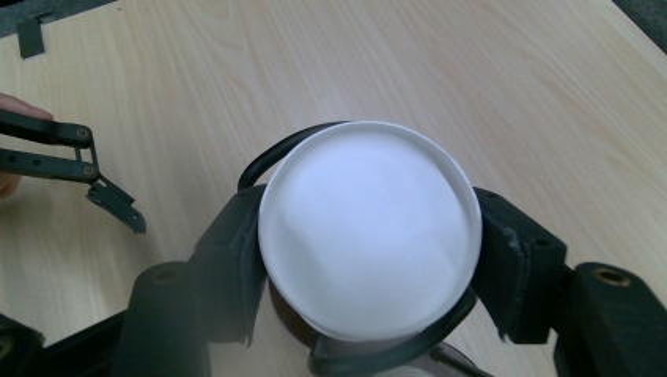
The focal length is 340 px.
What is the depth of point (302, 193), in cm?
8.4
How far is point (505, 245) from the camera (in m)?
0.076
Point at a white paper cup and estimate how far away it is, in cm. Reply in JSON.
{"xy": [372, 219], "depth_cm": 8.2}
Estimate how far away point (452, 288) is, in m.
0.078
